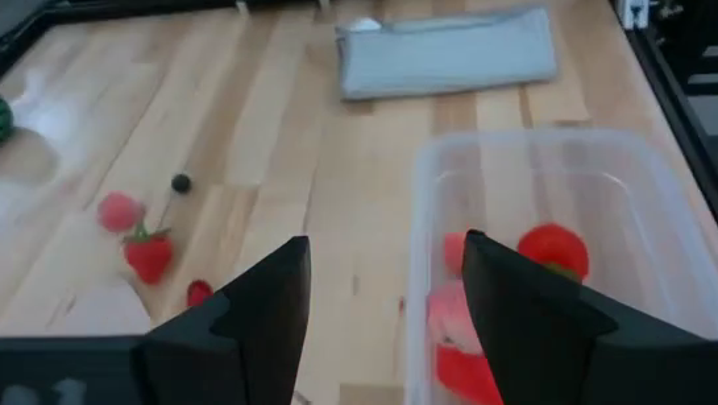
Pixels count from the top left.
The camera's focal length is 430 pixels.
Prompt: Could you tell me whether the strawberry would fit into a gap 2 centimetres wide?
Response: no

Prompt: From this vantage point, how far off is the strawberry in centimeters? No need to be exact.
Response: approximately 30 centimetres

